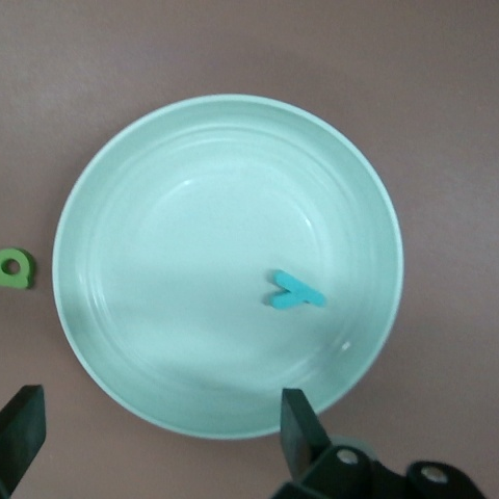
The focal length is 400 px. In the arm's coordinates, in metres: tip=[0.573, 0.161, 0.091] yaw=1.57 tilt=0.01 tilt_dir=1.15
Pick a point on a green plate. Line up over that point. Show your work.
Green plate: pixel (169, 187)
Where the gripper would land: (172, 327)
Error right in the picture ≈ 0.000 m
Error up in the picture ≈ 0.087 m
Picture right, in the arm's axes = (cos(yaw), sin(yaw)) = (cos(1.57), sin(1.57)) = (0.001, 1.000)
Picture up, in the arm's axes = (-sin(yaw), cos(yaw)) = (-1.000, 0.001)
Move = error right · picture right + error up · picture up = 0.000 · (0.001, 1.000) + 0.087 · (-1.000, 0.001) = (-0.087, 0.000) m
Goal = tip + move = (0.573, 0.161) + (-0.087, 0.000) = (0.486, 0.161) m
Distance to move = √((-0.087)² + 0.000²) = 0.087 m
Lined up before the move (within 0.02 m)? 0.087 ≥ 0.02, so no
